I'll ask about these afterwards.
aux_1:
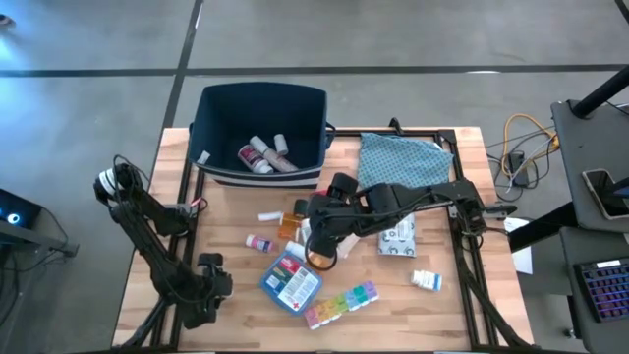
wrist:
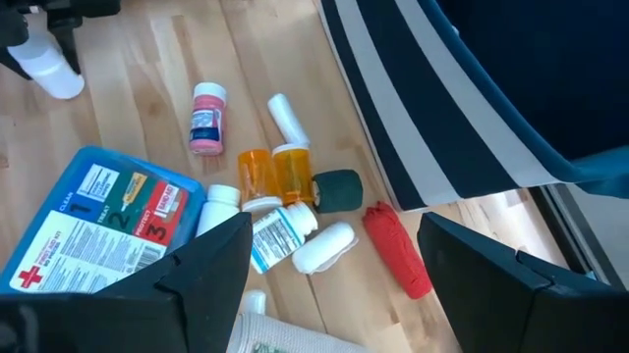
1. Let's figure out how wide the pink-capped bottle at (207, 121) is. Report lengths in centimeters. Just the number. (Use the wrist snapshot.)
3.5
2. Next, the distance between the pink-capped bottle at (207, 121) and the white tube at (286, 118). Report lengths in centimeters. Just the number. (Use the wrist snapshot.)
9.6
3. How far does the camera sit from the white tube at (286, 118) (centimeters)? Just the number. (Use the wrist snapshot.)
40.6
